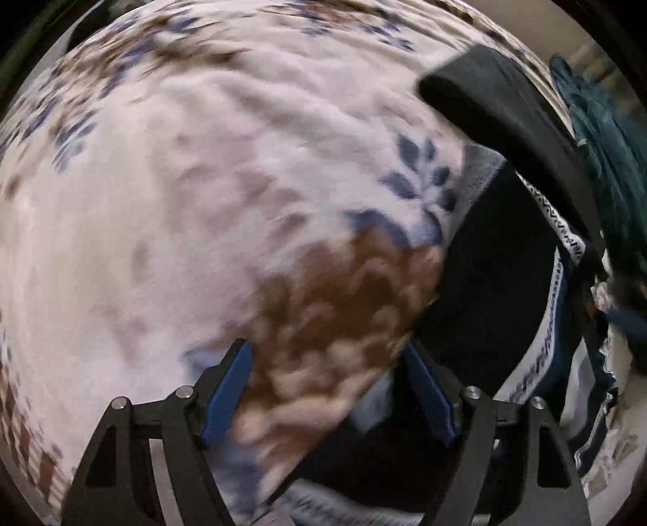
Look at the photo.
[INFO] farthest of the folded black garment at pixel (x=510, y=109) and the patterned garment at pixel (x=497, y=291): the folded black garment
[INFO] farthest of point (x=429, y=334) and point (x=410, y=175): point (x=410, y=175)
[INFO] farthest of point (x=434, y=94) and point (x=297, y=223): point (x=434, y=94)
[INFO] the floral blanket at pixel (x=194, y=194) distance from viewpoint: 11.8 centimeters
[INFO] distance point (x=271, y=318) to the patterned garment at pixel (x=497, y=291): 11.9 centimeters
